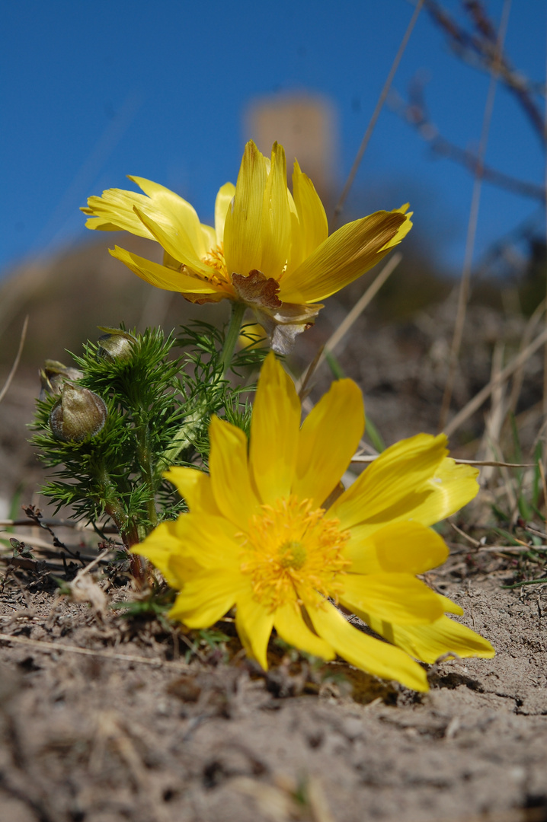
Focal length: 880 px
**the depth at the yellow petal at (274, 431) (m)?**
Looks like 0.146 m.

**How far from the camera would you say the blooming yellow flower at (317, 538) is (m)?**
Somewhere near 0.148 m.

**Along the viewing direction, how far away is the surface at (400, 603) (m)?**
Around 0.139 m.

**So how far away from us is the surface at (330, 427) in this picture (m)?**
About 0.148 m from the camera.

